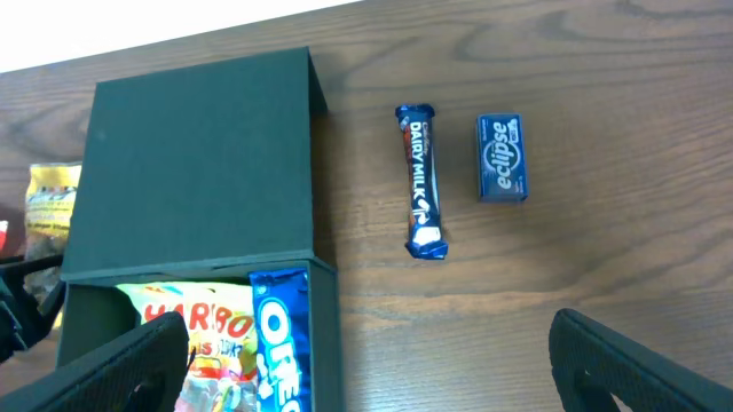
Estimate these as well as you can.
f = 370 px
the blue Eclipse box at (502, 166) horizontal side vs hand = right
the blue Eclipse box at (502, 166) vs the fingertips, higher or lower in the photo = higher
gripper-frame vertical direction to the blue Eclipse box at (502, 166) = down
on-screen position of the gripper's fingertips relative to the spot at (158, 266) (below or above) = below
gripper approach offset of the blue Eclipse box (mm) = 232
